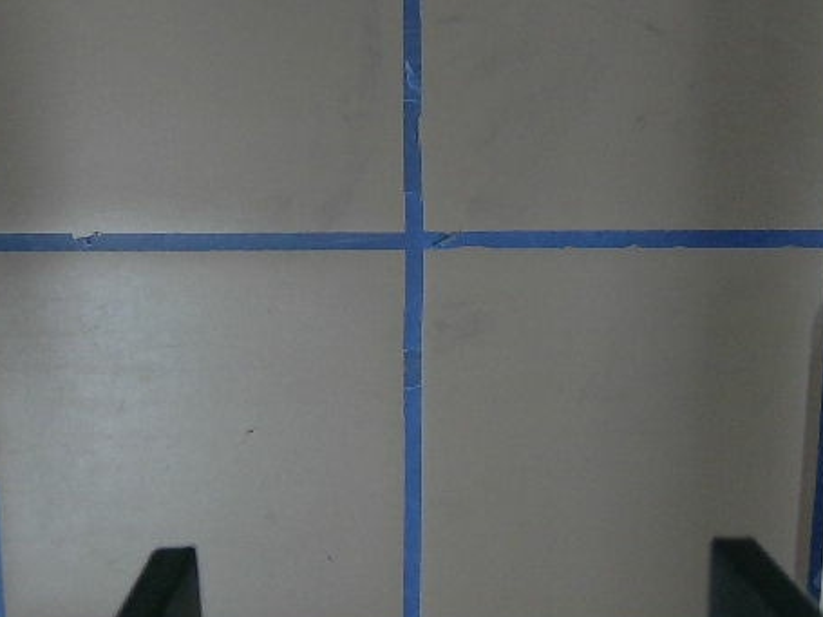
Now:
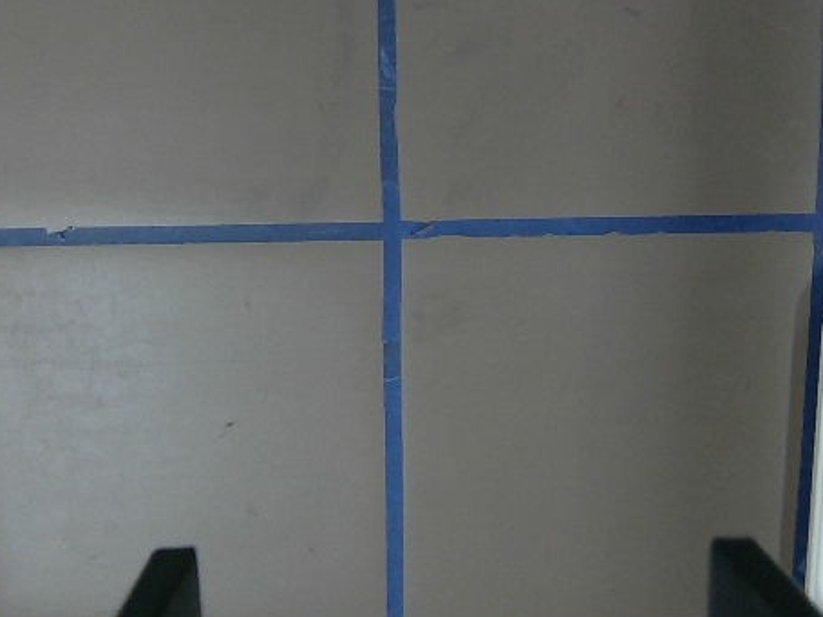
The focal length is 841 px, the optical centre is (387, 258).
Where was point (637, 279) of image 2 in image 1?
[656, 292]
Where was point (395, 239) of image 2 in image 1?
[417, 249]
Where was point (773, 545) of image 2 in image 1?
[783, 553]
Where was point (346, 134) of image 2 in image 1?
[371, 145]
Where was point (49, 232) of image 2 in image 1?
[75, 237]
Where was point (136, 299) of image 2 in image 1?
[160, 305]
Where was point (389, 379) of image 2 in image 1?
[409, 387]
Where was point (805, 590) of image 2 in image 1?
[817, 600]
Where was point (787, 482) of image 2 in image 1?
[803, 496]
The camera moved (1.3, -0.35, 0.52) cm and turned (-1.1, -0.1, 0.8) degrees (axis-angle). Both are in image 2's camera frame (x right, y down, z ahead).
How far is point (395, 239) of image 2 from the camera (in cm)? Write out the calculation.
Same point in image 1: (417, 249)
Lens distortion: small
Corrected for the turn = (417, 249) rotated by (1.1, 0.1, -0.8) degrees = (418, 232)
Shift in x = 418 - 395 = 23 px
Pixels from centre = 418 - 387 = 31 px
Depth = (focal length × move right - pixels from centre × move ahead) / shift = (841 × 1.3 - 31 × 0.52) / 23 = (1093.3 - 16.12) / 23 = 1077.18 / 23 = 46.8 cm
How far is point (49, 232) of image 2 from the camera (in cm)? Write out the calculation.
Same point in image 1: (75, 237)
Lens distortion: small
Corrected for the turn = (75, 237) rotated by (1.1, 0.1, -0.8) degrees = (76, 225)
Shift in x = 76 - 49 = 27 px
Pixels from centre = 76 - 387 = -311 px
Depth = (focal length × move right - pixels from centre × move ahead) / shift = (841 × 1.3 - (-311) × 0.52) / 27 = (1093.3 - (-161.72)) / 27 = 1255.02 / 27 = 46.5 cm
